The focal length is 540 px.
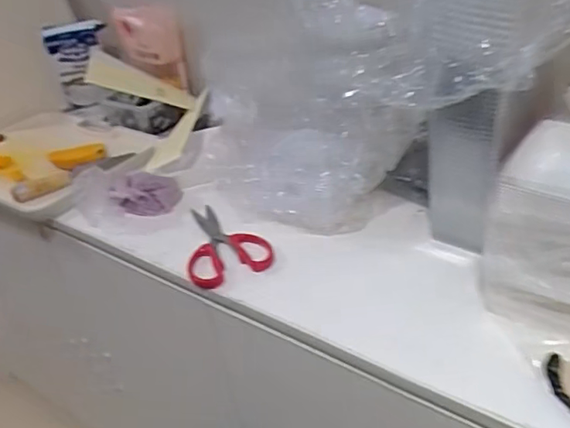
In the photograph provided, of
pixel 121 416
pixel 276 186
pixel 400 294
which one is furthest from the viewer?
pixel 121 416

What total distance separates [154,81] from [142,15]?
0.132m

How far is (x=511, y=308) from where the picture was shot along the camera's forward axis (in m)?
0.545

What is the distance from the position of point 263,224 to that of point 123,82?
539 mm

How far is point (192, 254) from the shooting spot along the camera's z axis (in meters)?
0.745

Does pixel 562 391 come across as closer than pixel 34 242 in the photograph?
Yes

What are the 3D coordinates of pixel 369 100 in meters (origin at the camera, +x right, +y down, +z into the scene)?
(0.096, -0.129, 0.606)

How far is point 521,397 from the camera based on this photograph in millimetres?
487

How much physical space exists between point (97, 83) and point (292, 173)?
0.639 metres

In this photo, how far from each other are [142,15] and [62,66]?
0.756 ft

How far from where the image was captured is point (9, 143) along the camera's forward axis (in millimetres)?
1157

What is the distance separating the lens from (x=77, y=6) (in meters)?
1.276

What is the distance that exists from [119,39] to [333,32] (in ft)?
2.118

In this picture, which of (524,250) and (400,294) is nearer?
(524,250)

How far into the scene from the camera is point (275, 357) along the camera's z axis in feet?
3.227

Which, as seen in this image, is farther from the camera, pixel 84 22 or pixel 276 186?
pixel 84 22

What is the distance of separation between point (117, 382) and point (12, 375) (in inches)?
39.87

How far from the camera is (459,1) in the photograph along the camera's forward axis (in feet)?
1.678

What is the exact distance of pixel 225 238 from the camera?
75.8cm

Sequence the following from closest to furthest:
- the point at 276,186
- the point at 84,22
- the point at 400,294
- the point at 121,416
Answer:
the point at 400,294
the point at 276,186
the point at 84,22
the point at 121,416

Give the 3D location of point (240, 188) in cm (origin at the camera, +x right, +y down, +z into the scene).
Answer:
(-6.3, -3.6, 78.2)

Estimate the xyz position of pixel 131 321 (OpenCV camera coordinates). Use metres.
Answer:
(-0.289, 0.204, 1.047)

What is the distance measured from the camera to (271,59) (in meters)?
0.836
